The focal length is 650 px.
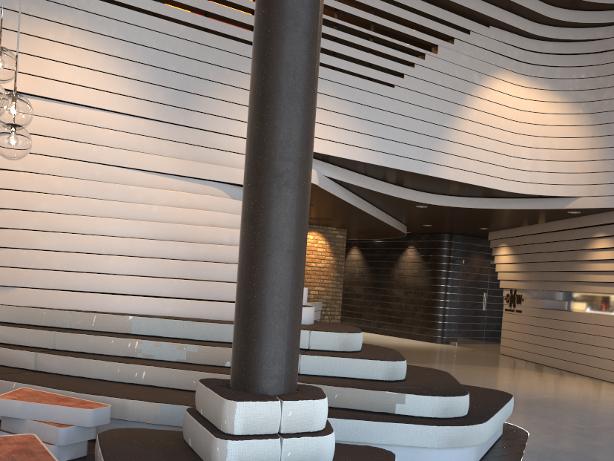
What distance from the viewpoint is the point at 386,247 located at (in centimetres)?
1769

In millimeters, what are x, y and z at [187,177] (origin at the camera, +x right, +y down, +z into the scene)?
(-1283, -572, 7069)

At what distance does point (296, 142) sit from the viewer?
11.6 feet

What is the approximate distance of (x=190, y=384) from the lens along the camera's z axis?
509 centimetres

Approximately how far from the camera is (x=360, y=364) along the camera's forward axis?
5232 millimetres

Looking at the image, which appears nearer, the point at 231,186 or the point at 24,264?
the point at 24,264

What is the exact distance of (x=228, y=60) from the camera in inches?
291

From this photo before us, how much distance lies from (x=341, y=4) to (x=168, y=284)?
439cm

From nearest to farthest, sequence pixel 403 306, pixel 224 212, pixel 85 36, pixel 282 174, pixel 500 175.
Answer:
1. pixel 282 174
2. pixel 85 36
3. pixel 224 212
4. pixel 500 175
5. pixel 403 306

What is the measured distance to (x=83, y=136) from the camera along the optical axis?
6.40m

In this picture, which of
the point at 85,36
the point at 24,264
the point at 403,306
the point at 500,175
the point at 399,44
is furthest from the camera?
the point at 403,306

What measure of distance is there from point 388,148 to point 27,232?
4.74 metres

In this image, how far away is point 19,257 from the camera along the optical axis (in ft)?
19.6

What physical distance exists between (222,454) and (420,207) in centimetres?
882

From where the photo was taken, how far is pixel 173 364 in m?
5.30

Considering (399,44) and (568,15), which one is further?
(568,15)

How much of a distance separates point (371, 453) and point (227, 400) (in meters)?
1.04

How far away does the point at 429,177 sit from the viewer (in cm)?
946

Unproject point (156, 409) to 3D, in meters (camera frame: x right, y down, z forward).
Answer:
(-1.10, 1.30, 4.61)

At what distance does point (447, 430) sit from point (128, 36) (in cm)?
486

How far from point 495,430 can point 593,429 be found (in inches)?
82.5

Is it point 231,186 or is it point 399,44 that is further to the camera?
point 399,44

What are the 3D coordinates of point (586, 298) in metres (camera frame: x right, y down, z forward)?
(5.10, 1.24, 12.17)
